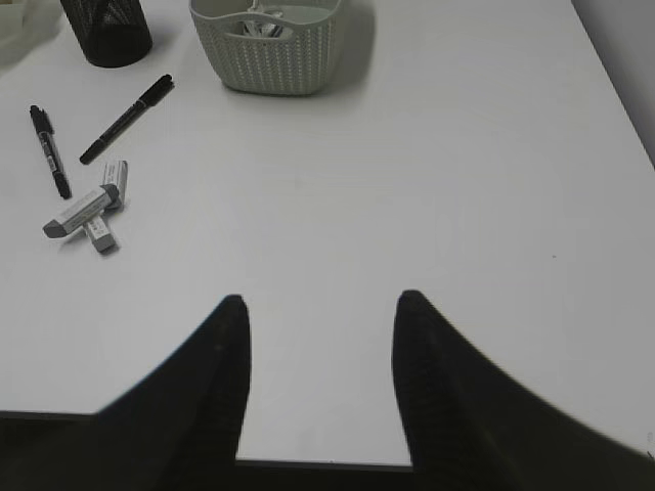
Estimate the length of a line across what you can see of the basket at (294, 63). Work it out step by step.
Physical size ≈ 13.7 cm
Opposite edges: (204, 47), (342, 47)
Apparent size = 342 - 204 = 138 px
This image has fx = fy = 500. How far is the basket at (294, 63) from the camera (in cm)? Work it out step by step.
Depth = focal length * physical size / apparent size = 500 * 13.7 / 138 = 49.6 cm
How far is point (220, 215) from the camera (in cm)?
43.9
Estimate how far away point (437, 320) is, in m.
0.102
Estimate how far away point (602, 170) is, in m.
0.461
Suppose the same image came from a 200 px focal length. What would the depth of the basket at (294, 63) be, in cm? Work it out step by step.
Depth = focal length * physical size / apparent size = 200 * 13.7 / 138 = 19.9 cm
